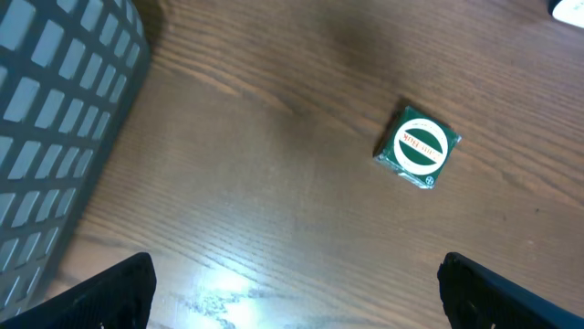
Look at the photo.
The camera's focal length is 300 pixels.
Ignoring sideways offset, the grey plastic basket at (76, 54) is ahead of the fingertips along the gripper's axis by 14.0 cm.
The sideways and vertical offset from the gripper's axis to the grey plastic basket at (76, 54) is 14.7 cm to the left and 5.2 cm up.
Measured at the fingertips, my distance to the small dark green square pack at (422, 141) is 24.9 cm.
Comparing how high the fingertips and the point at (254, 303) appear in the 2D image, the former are higher.
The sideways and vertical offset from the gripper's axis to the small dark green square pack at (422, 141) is 13.1 cm to the right and 3.8 cm down.
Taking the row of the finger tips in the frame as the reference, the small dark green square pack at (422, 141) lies above it.
